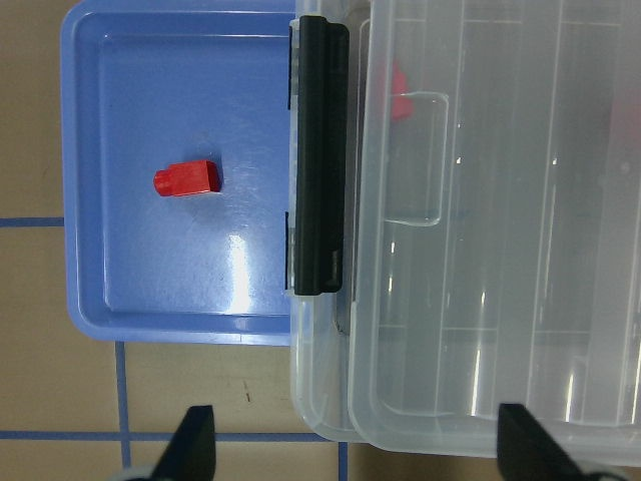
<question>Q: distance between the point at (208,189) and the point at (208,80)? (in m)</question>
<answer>Close to 0.113 m.</answer>
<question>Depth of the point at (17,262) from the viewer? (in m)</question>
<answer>About 0.495 m.</answer>
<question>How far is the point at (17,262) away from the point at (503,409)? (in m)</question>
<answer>Roughly 0.523 m in a straight line.</answer>
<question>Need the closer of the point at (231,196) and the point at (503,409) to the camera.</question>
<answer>Pretty sure it's the point at (503,409).</answer>
